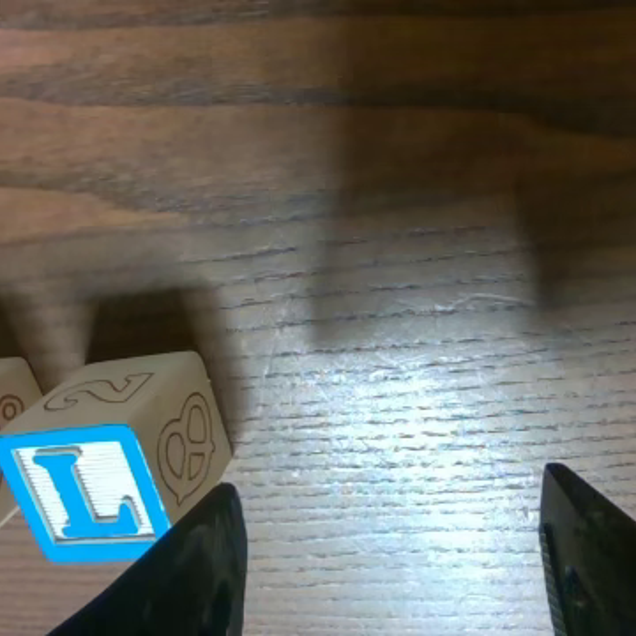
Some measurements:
Estimate the distance between the camera and the cube at pixel [112, 456]. Use mm. Leave out the unit. 102
Which way to the cube at pixel [112, 456] from the tool tip, left or right? left
To aim straight at the cube at pixel [112, 456], how far up or down in the gripper's own frame should the gripper travel (mm)? Leave out the unit. Count down as positive. -5
